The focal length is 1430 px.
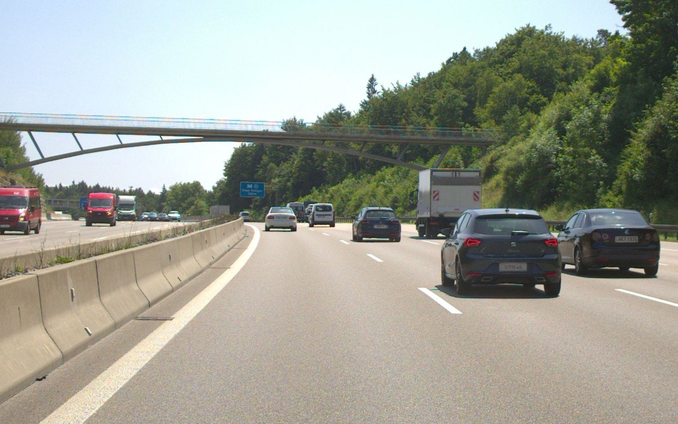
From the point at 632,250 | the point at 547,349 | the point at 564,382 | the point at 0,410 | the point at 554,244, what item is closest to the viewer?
the point at 0,410

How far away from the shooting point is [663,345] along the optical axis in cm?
1541

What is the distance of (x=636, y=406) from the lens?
10.8m

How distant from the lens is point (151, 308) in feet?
61.9

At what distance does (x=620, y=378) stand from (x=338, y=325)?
5674 millimetres

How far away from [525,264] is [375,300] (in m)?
2.39

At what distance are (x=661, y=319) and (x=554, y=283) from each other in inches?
125

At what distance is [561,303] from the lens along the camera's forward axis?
21.9m

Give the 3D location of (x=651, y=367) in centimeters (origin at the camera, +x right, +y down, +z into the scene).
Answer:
(294, 145, 1343)

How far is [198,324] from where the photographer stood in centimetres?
1757

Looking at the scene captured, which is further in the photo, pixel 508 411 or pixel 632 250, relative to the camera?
pixel 632 250

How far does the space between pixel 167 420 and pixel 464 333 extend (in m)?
7.15

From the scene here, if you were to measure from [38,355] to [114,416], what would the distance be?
2038 millimetres

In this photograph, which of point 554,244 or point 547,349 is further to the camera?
point 554,244

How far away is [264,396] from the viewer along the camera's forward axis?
1130cm

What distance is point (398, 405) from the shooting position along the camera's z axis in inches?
423

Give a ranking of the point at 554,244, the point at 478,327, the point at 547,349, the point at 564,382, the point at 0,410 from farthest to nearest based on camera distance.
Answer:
1. the point at 554,244
2. the point at 478,327
3. the point at 547,349
4. the point at 564,382
5. the point at 0,410

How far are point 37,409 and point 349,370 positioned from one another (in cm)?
340

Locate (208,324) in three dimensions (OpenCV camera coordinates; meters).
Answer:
(-1.61, 1.38, 17.56)

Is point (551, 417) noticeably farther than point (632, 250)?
No

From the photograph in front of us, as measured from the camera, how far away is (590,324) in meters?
18.2

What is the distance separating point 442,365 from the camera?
13.5 m

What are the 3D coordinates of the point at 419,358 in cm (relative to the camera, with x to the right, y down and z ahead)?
(79, 142, 1393)
